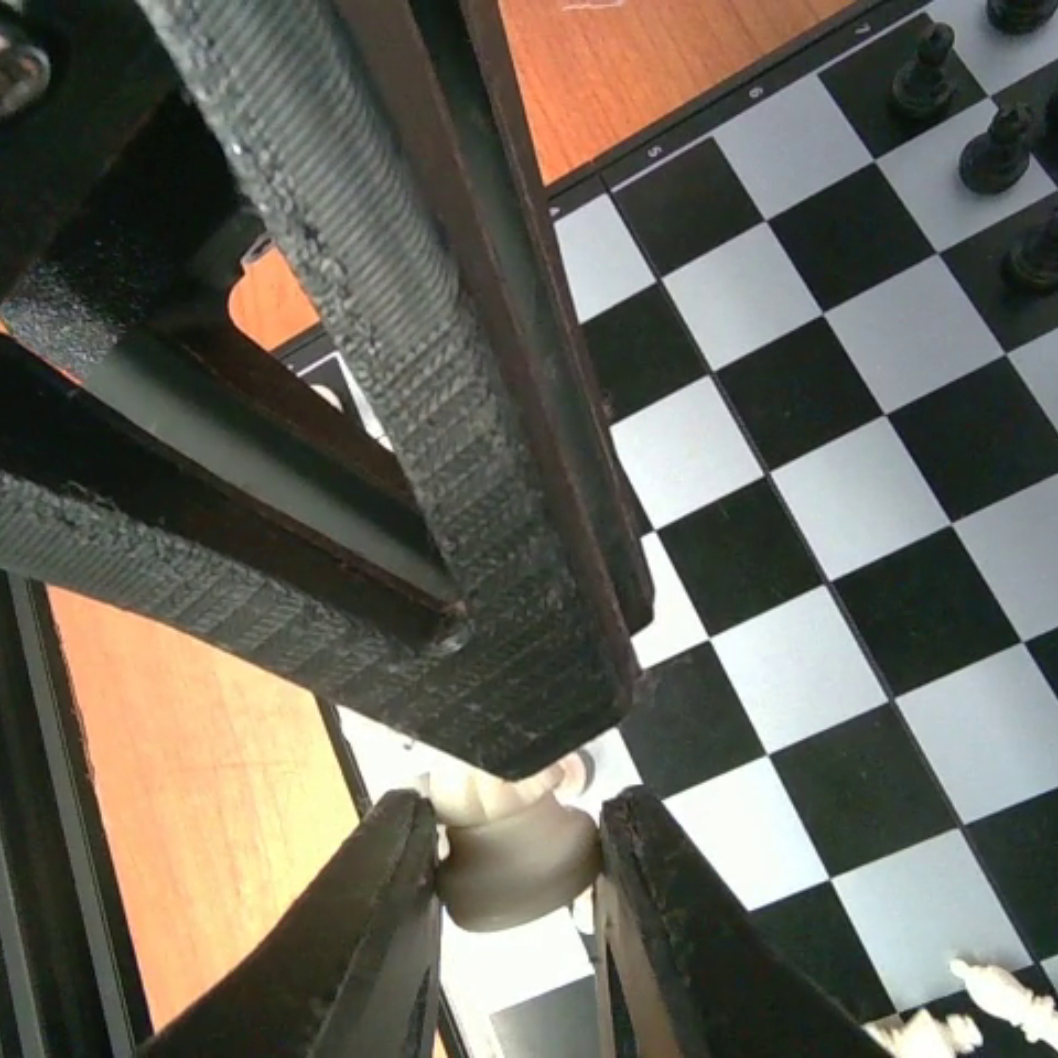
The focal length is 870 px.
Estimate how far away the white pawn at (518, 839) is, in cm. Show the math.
Physical size ≈ 1.4 cm
Edge pixels: (449, 851), (593, 828)
Size in pixels = √((593 - 449)² + (851 - 828)²) = 146 px
Distance = focal length · physical size / size in pixels = 870 · 1.4 / 146 = 8.3 cm
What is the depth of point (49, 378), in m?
0.074
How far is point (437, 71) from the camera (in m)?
0.073
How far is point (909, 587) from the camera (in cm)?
20.9
